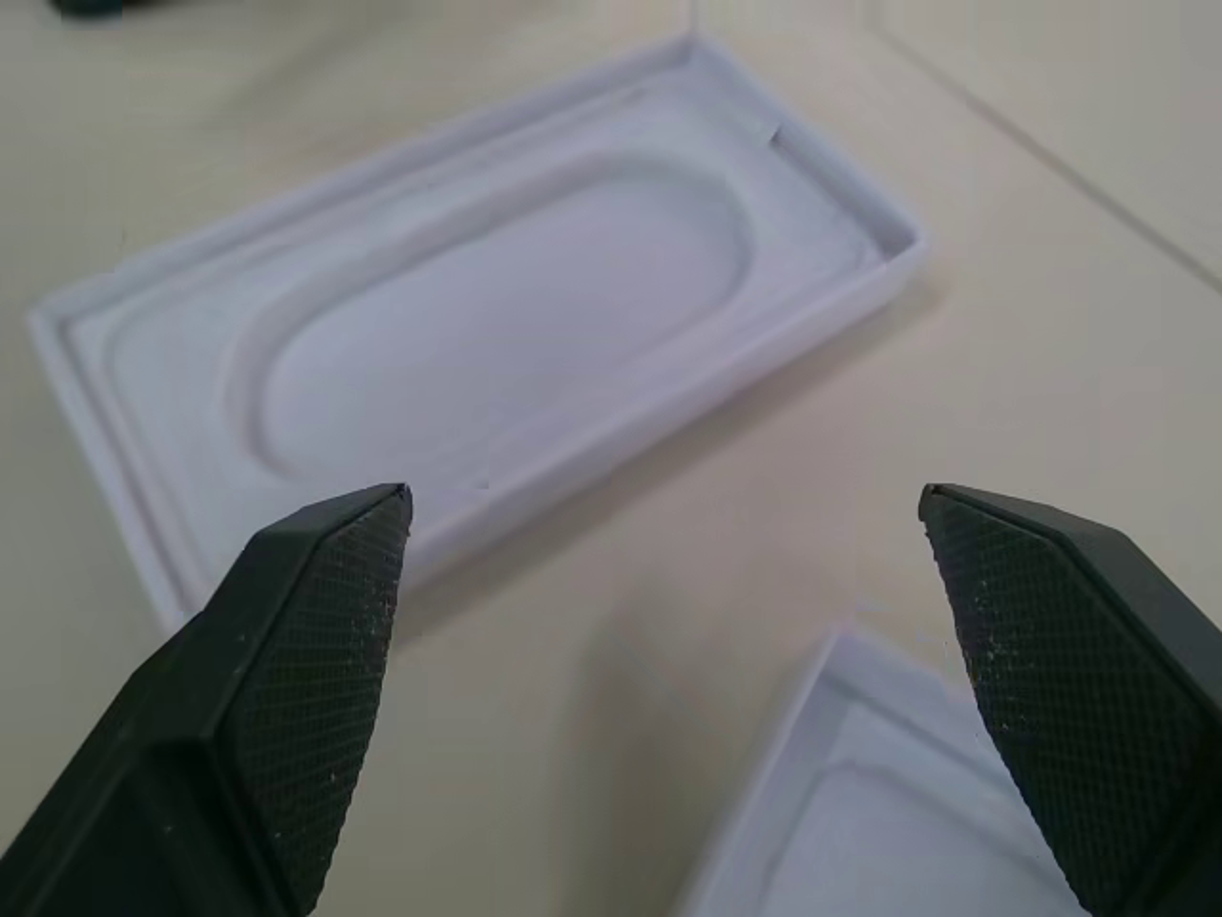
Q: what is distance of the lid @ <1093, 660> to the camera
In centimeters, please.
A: Around 6.7cm
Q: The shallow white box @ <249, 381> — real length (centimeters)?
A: Around 19.3cm
